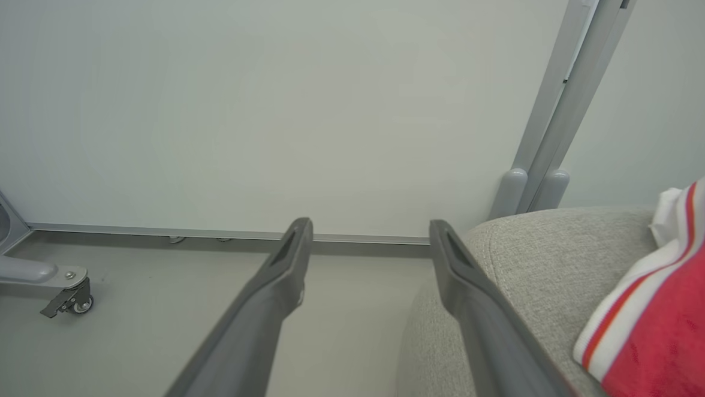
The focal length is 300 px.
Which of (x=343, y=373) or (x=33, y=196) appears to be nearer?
(x=343, y=373)

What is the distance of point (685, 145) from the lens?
0.420 meters

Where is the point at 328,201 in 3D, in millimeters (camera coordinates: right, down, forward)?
(-41, 5, 519)

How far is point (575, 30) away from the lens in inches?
13.95

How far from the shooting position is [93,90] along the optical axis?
1.386 feet

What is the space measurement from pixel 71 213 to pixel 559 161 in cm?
88.5

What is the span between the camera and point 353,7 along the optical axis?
351mm

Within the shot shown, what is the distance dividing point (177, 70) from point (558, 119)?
1.791 feet

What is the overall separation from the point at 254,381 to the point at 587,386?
14.0 cm

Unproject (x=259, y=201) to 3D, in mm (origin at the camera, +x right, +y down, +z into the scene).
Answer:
(-164, 5, 526)

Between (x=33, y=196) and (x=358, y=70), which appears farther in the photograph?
(x=33, y=196)

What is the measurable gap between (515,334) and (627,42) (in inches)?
19.12

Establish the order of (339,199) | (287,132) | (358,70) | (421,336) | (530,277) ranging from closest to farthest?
(530,277), (421,336), (358,70), (287,132), (339,199)

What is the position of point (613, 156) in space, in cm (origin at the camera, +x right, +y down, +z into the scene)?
(41.0, -6.7, 44.1)

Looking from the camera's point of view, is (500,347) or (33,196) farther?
(33,196)

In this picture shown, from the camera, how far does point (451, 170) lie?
474 mm

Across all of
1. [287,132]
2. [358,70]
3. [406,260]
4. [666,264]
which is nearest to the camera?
[666,264]

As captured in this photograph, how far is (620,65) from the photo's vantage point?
0.368 meters

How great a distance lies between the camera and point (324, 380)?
42.4 centimetres

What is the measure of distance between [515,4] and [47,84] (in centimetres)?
65.0

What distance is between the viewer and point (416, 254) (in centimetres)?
62.3

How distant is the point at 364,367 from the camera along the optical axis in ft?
1.438

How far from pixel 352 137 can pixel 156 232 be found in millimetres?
443
